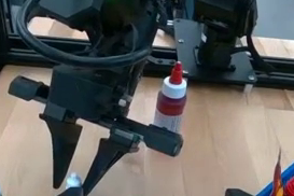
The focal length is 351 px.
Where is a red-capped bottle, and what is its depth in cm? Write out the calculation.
Location: (169, 101)
Edges: (159, 94), (185, 99)
Size in pixels = sqrt((185 - 159)**2 + (99 - 94)**2) = 26 px
Real size ~ 3.1 cm
Depth = focal length * real size / size in pixels = 351 * 3.1 / 26 = 41.9 cm
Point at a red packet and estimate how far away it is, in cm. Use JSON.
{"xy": [278, 194], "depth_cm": 31.3}
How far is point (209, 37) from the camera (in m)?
0.549
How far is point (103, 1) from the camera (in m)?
0.266
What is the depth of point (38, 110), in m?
0.504
